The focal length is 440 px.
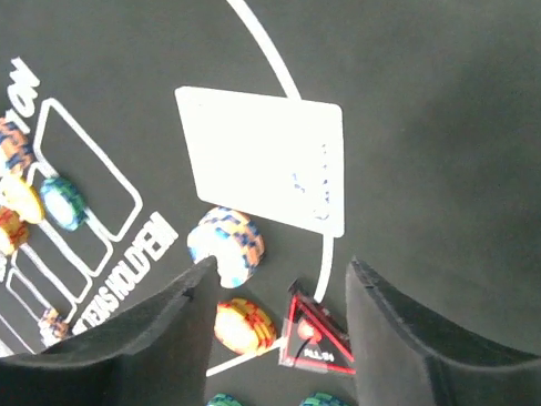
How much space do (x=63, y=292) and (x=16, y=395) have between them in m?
0.458

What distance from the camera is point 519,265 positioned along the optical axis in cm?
15.9

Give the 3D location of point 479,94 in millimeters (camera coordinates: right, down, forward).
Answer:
(68, -35, 138)

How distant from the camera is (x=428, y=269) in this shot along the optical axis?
0.183 metres

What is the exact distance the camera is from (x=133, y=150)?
0.855 ft

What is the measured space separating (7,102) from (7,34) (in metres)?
0.060

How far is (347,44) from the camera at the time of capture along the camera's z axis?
0.156 metres

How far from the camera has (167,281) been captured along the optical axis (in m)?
0.316

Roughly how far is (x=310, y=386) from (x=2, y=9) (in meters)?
0.302

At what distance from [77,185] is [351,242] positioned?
220 mm

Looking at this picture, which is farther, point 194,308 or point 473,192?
point 473,192

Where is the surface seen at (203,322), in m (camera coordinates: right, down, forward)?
(-0.018, 0.032, 0.118)

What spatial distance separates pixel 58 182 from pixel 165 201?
0.360ft

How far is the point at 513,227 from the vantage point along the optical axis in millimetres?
153

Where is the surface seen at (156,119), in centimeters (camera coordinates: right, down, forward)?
(-6.1, -4.5, 23.5)

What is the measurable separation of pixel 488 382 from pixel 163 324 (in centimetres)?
6.3

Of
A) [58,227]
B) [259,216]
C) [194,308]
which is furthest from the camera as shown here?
[58,227]

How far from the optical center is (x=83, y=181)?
31.3 centimetres

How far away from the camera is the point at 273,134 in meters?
0.195

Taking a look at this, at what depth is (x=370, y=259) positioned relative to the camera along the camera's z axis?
0.198 metres

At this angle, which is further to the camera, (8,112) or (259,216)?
(8,112)

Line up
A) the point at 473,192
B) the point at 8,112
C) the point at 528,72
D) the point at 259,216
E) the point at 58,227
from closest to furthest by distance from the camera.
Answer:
the point at 528,72 < the point at 473,192 < the point at 259,216 < the point at 8,112 < the point at 58,227
